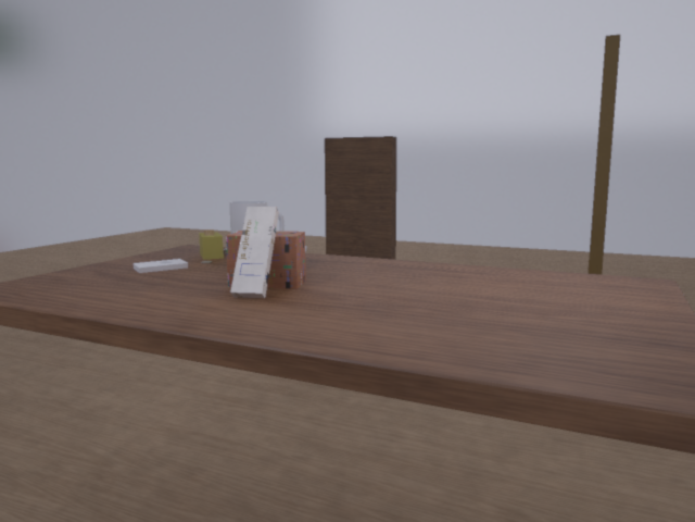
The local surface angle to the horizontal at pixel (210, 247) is 90°.
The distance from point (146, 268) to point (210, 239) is 15.0 centimetres.
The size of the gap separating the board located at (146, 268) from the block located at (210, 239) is 5.3 centimetres.
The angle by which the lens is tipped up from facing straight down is 80°.
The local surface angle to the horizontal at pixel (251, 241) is 53°.
